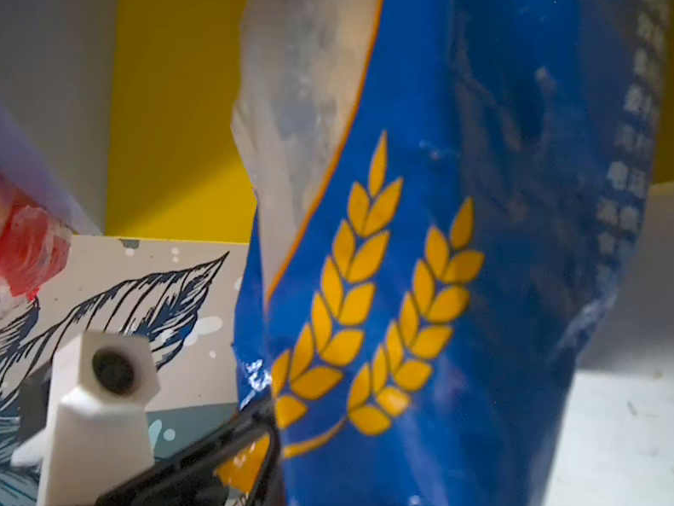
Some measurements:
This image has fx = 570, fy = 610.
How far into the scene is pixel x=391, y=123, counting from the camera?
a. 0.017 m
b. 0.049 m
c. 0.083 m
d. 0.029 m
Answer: c. 0.083 m
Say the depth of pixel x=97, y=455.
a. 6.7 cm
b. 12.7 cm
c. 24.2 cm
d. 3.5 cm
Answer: c. 24.2 cm
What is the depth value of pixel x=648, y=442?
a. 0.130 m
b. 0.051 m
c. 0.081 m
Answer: a. 0.130 m
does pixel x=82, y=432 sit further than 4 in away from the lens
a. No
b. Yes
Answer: b. Yes
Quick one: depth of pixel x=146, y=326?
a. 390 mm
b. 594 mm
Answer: b. 594 mm
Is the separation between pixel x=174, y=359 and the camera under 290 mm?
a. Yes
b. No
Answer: b. No
